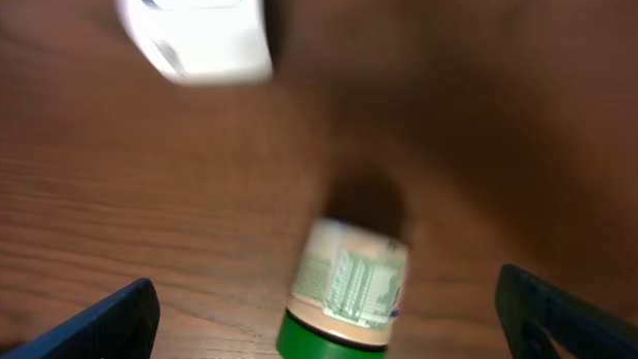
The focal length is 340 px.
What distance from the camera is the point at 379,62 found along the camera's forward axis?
26.9 centimetres

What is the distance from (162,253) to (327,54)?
0.20m

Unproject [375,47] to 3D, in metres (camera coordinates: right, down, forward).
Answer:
(0.046, -0.107, 0.271)

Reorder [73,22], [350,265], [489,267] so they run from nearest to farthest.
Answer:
[350,265]
[489,267]
[73,22]

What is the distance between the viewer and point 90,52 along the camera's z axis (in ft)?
0.90

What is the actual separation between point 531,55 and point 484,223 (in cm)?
14.3

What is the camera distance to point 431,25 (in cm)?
27.3

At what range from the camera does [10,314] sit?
0.25m

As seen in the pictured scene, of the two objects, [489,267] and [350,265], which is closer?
[350,265]

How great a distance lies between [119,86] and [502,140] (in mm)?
309

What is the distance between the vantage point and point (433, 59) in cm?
26.8

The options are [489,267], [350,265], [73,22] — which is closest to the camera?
[350,265]

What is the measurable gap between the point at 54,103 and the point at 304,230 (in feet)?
0.75

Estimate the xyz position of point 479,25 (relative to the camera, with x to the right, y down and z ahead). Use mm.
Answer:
(132, -127, 272)

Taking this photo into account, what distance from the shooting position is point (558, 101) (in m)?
0.26

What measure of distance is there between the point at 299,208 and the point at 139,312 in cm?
17.1

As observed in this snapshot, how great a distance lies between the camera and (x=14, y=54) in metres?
0.28

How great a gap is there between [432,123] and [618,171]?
0.477 feet

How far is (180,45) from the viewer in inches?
8.52

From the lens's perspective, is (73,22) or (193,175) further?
(73,22)

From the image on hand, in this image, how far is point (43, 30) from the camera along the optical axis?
0.28 meters

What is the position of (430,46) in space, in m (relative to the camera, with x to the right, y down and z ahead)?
(0.091, -0.108, 0.270)

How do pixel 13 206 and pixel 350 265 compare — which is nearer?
pixel 350 265
